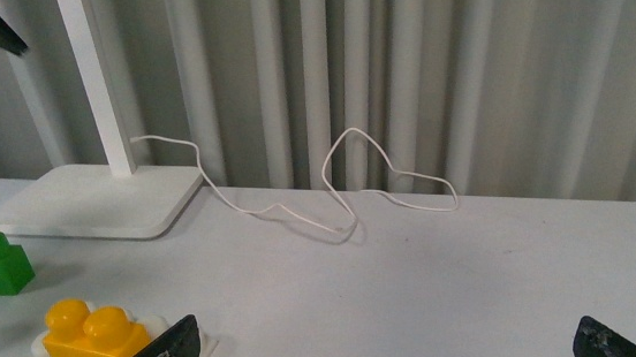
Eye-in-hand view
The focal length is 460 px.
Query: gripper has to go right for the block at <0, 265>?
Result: No.
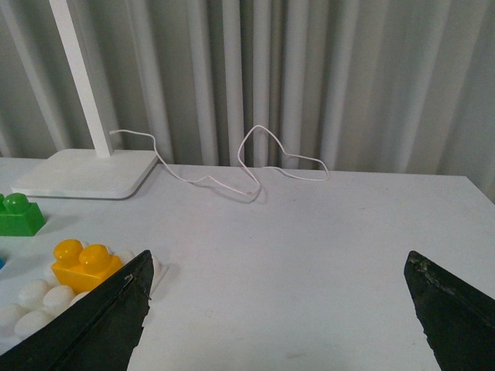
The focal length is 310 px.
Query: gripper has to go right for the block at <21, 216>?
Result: No.
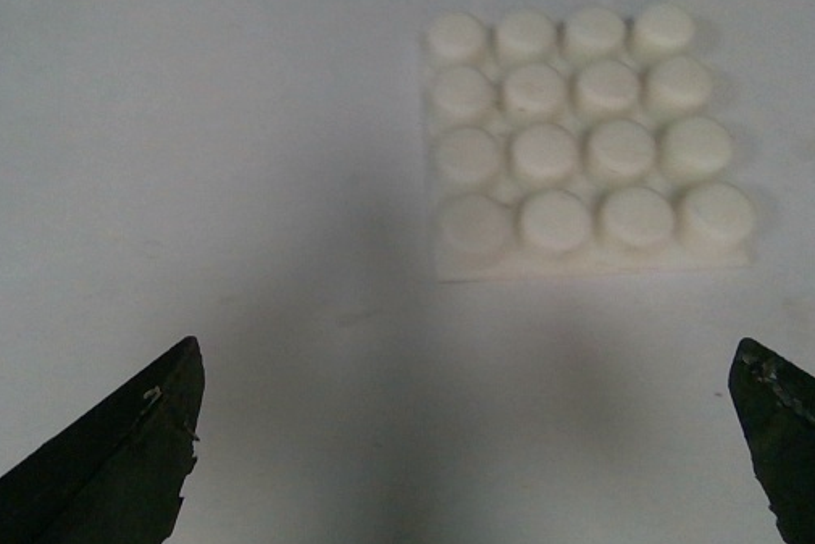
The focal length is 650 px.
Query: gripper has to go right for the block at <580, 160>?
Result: Yes.
